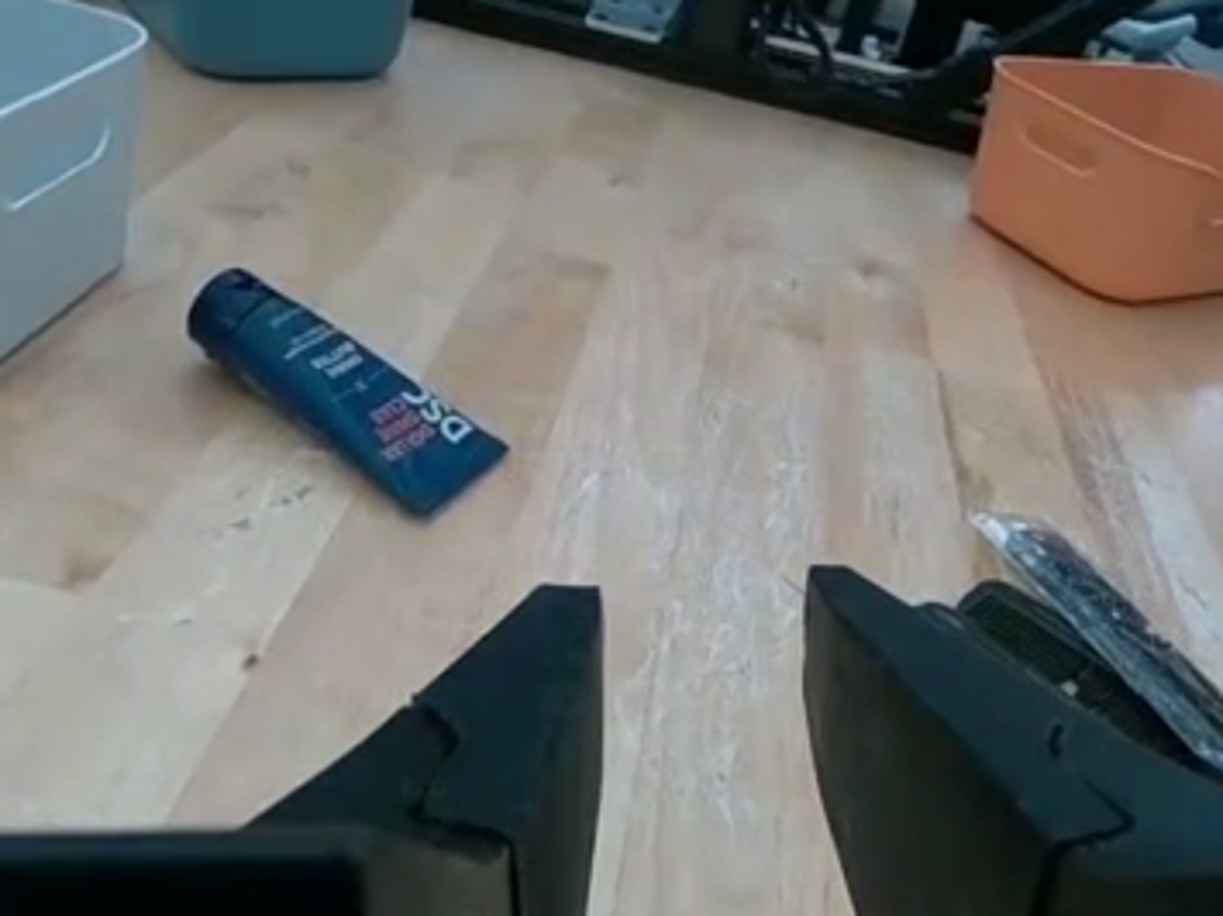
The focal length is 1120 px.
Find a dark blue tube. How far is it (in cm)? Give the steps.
Position in the image: (415, 445)
Opposite edges: (199, 293), (469, 485)
Span in pixels = √((469 − 199)² + (485 − 293)²) = 331 px
Real span ≈ 10.3 cm
Depth = focal length × real span ÷ span in pixels = 1120 × 10.3 ÷ 331 = 34.9 cm
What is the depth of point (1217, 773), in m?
0.277
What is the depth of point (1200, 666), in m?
0.332
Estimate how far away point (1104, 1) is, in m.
0.656
